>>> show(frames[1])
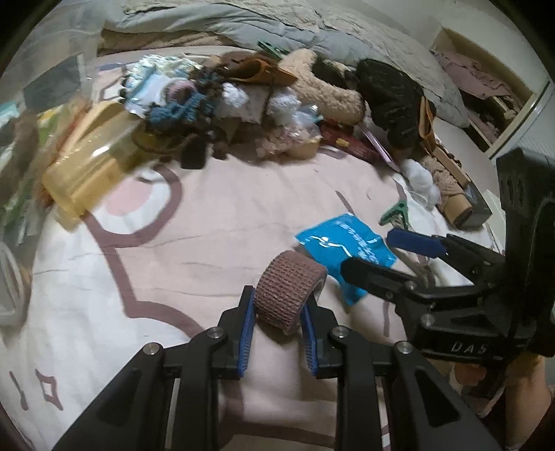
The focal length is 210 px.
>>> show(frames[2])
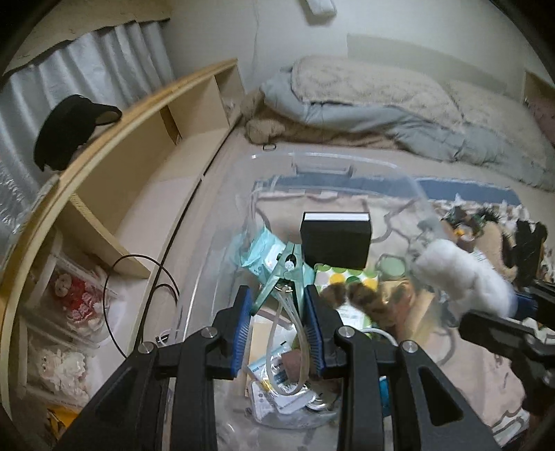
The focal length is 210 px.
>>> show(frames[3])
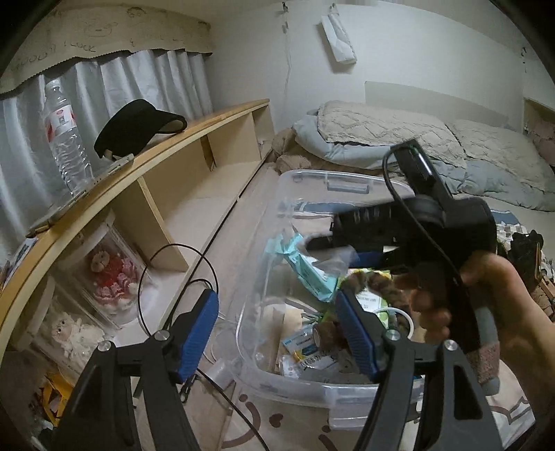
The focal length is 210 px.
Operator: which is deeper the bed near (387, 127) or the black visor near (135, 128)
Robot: The bed, by depth.
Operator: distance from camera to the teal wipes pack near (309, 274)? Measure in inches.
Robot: I'd estimate 14.8 in.
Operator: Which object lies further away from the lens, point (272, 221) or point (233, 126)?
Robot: point (233, 126)
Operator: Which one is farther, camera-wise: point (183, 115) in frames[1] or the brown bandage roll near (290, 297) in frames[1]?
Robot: Point (183, 115) in frames[1], it's more distant.
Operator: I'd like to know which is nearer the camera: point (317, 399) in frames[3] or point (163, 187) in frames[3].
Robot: Point (317, 399) in frames[3], I think.
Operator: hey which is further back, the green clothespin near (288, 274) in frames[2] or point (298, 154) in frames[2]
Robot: Point (298, 154) in frames[2] is farther.
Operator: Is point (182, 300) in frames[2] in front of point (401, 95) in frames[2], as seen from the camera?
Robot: Yes
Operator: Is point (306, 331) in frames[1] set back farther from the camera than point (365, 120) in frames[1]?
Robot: No
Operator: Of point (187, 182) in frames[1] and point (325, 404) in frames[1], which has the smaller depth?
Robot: It looks like point (325, 404) in frames[1] is nearer.
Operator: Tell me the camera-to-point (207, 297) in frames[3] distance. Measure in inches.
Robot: Point (207, 297) in frames[3] sits about 4.2 in away.
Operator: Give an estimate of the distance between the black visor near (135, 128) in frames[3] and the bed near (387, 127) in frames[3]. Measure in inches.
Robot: Straight line: 34.7 in.
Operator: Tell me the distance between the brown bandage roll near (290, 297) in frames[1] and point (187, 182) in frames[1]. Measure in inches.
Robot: Best guess: 5.2 in.
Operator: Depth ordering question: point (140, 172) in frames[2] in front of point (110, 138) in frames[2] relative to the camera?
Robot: No
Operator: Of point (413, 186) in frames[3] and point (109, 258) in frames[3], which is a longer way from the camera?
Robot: The farther one is point (109, 258) in frames[3].
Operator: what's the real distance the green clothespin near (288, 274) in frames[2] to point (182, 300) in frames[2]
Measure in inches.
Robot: 3.6 in or so.
